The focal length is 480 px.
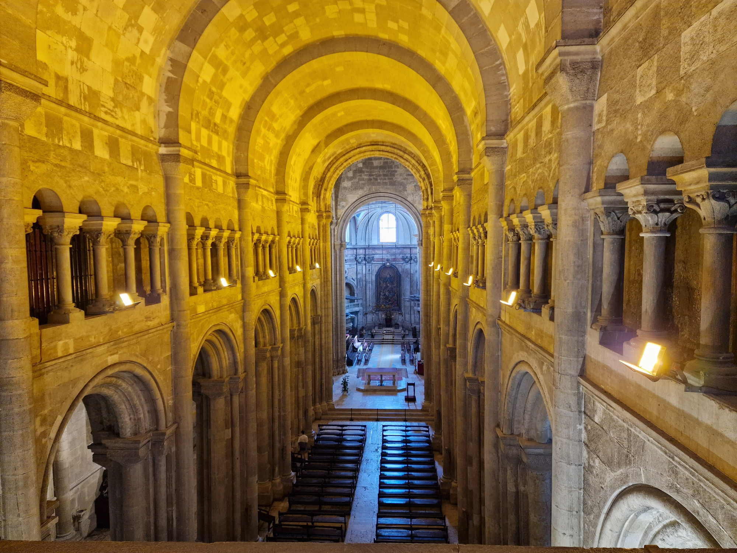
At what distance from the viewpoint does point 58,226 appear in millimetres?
6656

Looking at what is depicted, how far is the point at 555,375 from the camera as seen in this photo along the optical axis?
5504 mm

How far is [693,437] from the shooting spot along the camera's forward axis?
337cm

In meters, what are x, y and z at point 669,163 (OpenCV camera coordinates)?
(2.42, -0.91, 3.88)

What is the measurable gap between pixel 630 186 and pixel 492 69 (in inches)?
220

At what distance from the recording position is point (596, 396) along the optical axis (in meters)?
4.88

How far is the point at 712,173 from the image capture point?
9.99 ft

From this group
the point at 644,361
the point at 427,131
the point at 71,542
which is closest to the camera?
the point at 71,542

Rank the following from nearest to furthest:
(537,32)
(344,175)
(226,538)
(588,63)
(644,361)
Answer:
(644,361) → (588,63) → (537,32) → (226,538) → (344,175)

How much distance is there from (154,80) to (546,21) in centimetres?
720

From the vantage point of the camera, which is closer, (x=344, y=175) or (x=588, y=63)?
(x=588, y=63)

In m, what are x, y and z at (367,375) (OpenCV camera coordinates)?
(-0.08, 5.86, 28.69)

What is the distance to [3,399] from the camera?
558cm

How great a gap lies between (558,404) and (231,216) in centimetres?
1030

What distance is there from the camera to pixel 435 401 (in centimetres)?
2211

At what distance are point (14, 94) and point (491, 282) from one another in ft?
25.6

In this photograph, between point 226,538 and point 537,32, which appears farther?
point 226,538

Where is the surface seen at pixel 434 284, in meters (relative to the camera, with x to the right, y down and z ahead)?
(3.03, 0.36, 22.23)

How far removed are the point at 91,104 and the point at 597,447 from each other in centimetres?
835

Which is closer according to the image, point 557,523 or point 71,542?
point 71,542

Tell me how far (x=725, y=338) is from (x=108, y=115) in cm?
868

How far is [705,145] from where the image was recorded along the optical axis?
126 inches

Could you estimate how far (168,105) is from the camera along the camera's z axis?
955 cm
